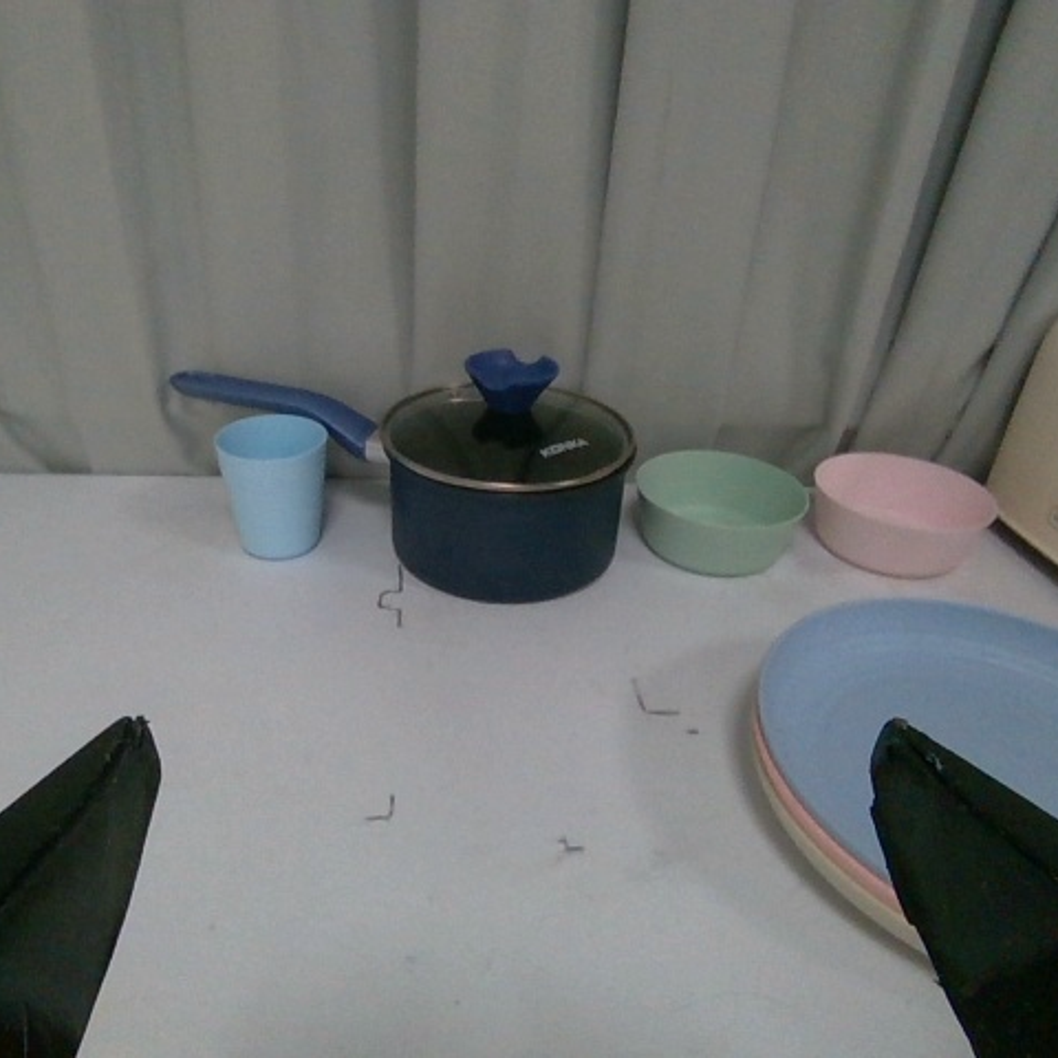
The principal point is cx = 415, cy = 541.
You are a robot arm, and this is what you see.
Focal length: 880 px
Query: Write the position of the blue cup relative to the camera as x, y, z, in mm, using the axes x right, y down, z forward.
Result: (-103, -64, 631)
